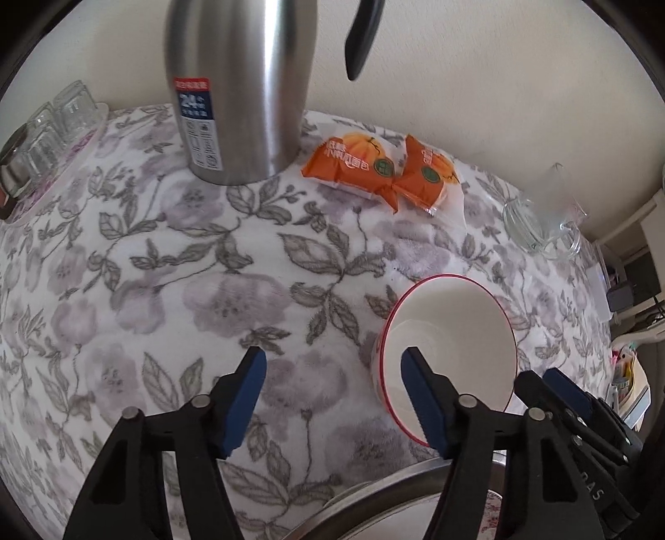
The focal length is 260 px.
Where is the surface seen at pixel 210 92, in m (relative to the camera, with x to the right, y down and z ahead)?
(-0.085, -0.137, 0.126)

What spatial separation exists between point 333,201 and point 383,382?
173 millimetres

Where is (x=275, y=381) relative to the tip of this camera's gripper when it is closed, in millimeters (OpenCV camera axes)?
(-40, 34, 43)

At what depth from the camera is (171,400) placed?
5.95 inches

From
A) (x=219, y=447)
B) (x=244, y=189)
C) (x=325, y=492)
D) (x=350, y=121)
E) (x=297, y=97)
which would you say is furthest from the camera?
(x=350, y=121)

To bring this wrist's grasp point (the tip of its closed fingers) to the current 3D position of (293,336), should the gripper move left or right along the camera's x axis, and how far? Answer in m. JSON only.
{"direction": "left", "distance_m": 0.028}

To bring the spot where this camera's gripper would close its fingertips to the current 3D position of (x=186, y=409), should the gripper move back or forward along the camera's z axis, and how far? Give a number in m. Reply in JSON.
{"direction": "back", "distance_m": 0.063}

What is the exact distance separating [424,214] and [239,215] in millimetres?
182

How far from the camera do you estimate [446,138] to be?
12.59 inches

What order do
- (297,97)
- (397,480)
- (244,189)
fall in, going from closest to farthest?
(397,480)
(297,97)
(244,189)

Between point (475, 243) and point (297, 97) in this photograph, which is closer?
point (297, 97)

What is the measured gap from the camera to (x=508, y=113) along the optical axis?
241 millimetres

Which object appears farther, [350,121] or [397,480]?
[350,121]

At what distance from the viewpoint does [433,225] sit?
243mm

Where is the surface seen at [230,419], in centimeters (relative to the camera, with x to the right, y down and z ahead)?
(-3.2, 4.2, 6.8)

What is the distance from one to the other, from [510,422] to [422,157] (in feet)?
0.813

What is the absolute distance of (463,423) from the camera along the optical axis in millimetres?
65

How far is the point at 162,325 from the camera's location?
0.545 ft

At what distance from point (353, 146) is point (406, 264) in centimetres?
12.0

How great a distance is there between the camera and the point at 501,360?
156mm

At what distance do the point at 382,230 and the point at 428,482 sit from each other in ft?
0.690

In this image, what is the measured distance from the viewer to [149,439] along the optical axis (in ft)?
0.179

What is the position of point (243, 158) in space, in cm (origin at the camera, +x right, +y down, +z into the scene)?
(-7.8, -11.3, 19.8)

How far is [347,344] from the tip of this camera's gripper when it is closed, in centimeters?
6.4

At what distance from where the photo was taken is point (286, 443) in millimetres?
159

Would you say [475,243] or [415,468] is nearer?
[415,468]

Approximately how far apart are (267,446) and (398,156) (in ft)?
0.927
